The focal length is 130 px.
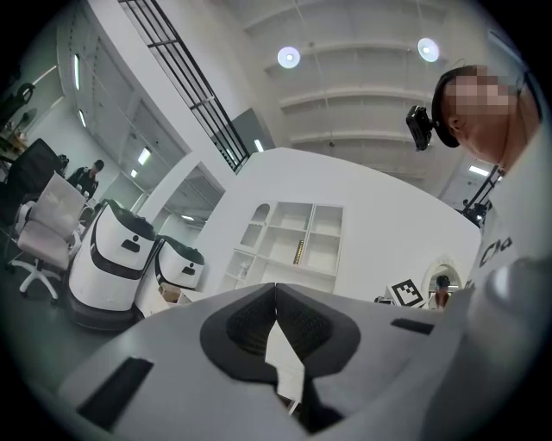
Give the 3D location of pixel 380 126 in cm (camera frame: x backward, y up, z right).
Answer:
(-325.1, 333.8, 370.5)

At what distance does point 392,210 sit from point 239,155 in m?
3.265

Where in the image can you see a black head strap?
(442, 84)

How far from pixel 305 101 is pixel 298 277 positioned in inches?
210.99

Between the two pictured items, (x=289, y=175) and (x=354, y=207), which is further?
(x=289, y=175)

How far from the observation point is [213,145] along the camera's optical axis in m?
2.091

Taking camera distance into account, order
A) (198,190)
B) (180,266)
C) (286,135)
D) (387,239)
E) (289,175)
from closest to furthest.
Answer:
(387,239)
(180,266)
(289,175)
(198,190)
(286,135)

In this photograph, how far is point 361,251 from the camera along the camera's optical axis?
42.58 inches

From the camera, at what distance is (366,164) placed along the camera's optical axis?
459.4 centimetres

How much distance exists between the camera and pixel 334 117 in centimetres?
375.5

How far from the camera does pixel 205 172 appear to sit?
2.223 meters

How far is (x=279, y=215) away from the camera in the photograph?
152.0 cm

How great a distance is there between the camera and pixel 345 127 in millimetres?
3896

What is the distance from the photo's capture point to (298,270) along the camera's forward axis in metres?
1.083

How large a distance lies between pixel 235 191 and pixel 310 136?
431.0 centimetres

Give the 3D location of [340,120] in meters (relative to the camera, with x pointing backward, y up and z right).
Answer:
(-3.749, 3.638, 2.327)

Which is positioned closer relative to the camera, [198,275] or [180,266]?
[180,266]

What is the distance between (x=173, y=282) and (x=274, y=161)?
257.4 centimetres
